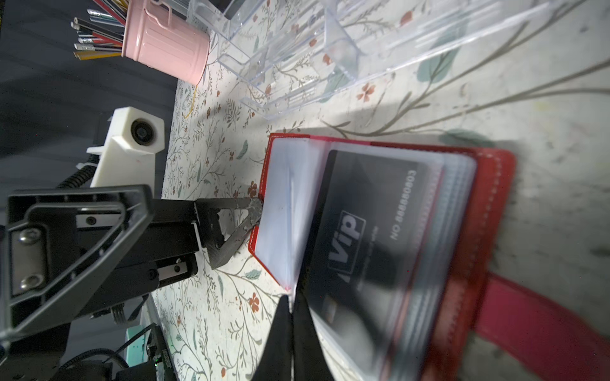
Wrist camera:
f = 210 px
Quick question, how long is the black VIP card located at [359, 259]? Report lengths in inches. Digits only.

3.2

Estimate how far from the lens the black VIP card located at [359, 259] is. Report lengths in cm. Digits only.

9.6

